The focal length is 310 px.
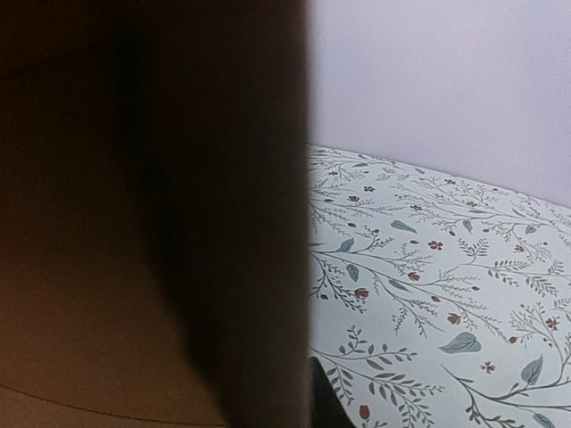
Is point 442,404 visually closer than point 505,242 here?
Yes

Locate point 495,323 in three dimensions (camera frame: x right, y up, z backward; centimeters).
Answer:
(16.3, -8.6, -18.8)

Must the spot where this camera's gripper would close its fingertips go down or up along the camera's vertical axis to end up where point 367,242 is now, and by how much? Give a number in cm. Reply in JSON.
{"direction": "up", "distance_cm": 2.3}

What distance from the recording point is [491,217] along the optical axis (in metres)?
0.33

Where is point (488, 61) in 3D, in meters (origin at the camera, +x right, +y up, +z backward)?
(0.304, 0.227, -0.350)

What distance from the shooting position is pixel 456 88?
399 mm

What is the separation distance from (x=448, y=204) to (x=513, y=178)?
165 millimetres

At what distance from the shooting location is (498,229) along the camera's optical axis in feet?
1.00

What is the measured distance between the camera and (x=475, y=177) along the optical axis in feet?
1.43

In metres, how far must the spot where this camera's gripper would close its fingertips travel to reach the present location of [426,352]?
0.13

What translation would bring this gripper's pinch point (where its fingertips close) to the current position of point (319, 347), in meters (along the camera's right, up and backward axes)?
(0.021, -0.037, -0.095)

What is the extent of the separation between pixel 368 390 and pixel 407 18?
0.50 m

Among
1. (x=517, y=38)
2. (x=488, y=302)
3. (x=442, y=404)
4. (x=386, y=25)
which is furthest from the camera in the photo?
(x=386, y=25)

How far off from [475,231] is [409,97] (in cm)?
25.7

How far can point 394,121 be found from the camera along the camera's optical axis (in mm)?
482

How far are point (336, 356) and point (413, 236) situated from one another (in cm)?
16.9

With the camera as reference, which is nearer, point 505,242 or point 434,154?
point 505,242

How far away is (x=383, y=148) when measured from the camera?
1.688 feet

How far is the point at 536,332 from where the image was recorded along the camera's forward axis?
171 mm

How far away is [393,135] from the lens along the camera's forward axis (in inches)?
19.48

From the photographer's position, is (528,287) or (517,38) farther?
(517,38)

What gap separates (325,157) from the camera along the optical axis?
0.52 m

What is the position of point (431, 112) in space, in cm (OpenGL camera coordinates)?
(23.5, 16.2, -44.0)

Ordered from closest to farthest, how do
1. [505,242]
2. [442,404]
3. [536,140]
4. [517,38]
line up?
1. [442,404]
2. [505,242]
3. [517,38]
4. [536,140]

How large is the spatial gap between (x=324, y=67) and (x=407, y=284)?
0.43 metres

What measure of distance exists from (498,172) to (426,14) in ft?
0.91
